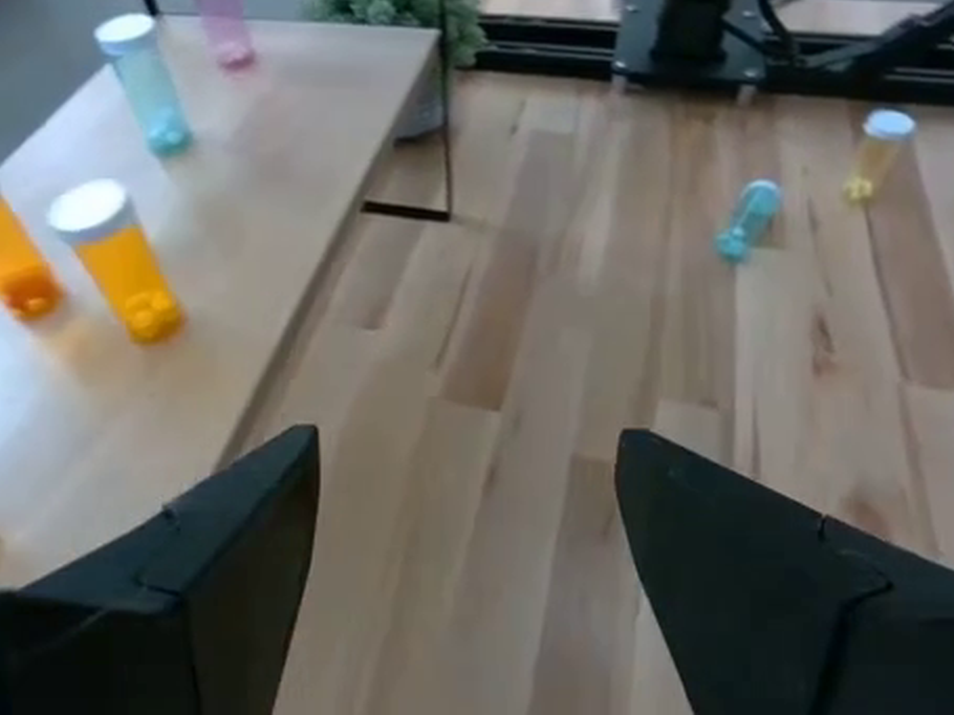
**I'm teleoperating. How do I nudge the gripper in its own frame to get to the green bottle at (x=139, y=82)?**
0.144 m left, 0.062 m up and 0.246 m forward

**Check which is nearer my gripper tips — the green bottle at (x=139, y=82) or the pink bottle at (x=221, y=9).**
the green bottle

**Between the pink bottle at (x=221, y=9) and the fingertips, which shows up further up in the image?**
the pink bottle at (x=221, y=9)

